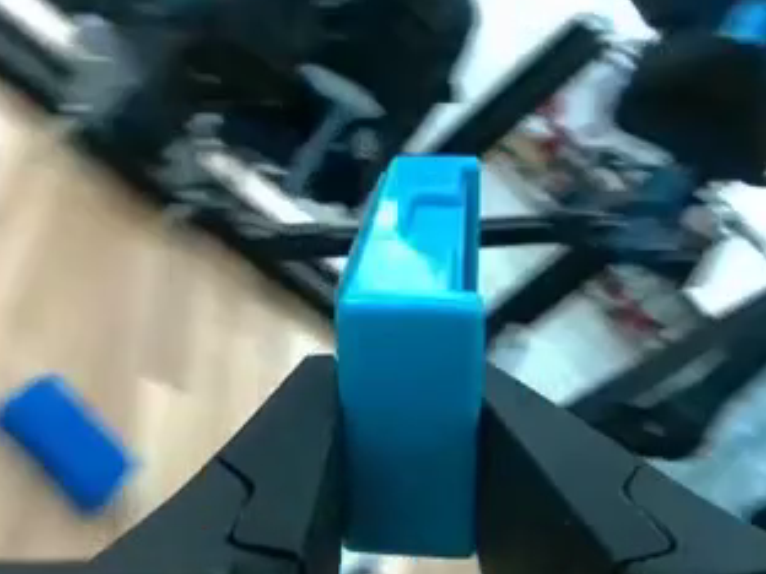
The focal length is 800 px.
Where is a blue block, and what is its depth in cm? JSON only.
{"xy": [408, 307], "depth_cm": 8.7}
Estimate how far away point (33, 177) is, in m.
0.506
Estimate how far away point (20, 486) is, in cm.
33.6
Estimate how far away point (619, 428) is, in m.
0.840
